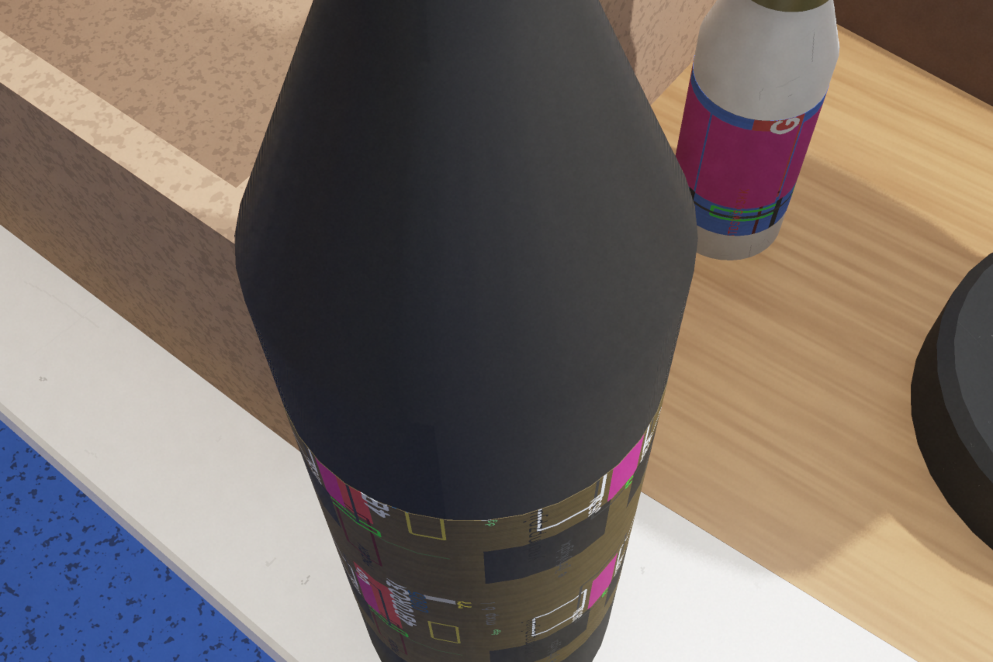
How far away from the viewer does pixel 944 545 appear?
346 mm

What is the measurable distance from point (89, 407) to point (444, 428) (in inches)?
9.85

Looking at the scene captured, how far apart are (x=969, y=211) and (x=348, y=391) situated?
0.326 m

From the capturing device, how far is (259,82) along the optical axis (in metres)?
0.451

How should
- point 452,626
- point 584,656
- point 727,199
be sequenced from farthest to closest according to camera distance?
point 727,199
point 584,656
point 452,626

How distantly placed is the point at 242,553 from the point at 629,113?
24.0cm

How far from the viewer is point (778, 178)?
36.8 centimetres

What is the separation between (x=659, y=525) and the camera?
0.351m

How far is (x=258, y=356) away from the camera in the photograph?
0.317 m

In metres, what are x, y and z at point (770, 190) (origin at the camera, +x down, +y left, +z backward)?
(-0.047, -0.092, -0.372)

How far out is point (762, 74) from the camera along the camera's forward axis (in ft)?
1.077

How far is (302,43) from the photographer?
0.147m

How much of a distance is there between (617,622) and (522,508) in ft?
0.519

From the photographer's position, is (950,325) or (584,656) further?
(950,325)

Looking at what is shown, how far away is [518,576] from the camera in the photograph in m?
0.219

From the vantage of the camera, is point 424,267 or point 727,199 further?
point 727,199

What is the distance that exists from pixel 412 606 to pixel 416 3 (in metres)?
0.153

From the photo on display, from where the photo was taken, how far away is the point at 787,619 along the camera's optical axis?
33.4 centimetres

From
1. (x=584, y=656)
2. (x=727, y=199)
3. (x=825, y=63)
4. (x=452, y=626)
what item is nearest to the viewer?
(x=452, y=626)

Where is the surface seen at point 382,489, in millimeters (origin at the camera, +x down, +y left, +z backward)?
(27, 20, -189)

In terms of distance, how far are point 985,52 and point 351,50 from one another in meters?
0.367

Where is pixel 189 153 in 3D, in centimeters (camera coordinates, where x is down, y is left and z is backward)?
(-6.9, 12.0, -43.1)

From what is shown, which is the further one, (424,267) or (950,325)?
(950,325)
